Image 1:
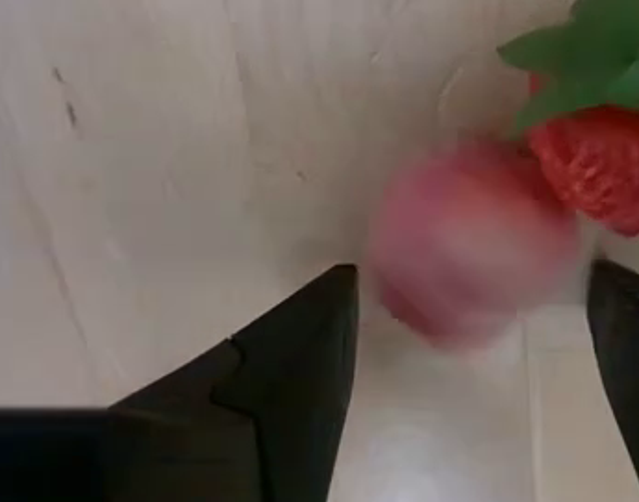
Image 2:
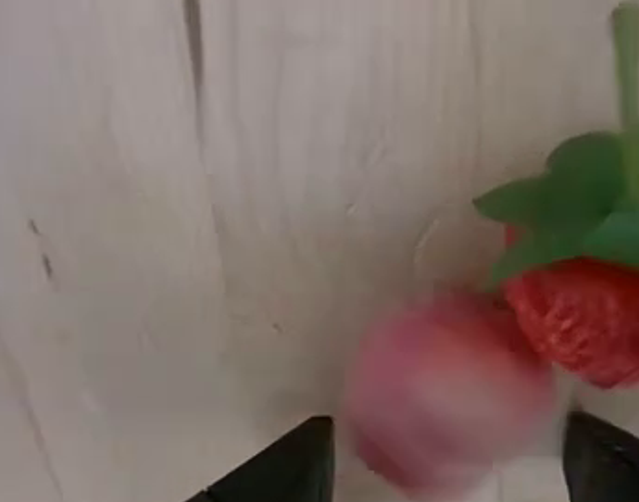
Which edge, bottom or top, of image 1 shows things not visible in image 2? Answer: Bottom
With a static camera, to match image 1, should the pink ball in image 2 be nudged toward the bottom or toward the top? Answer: Toward the top
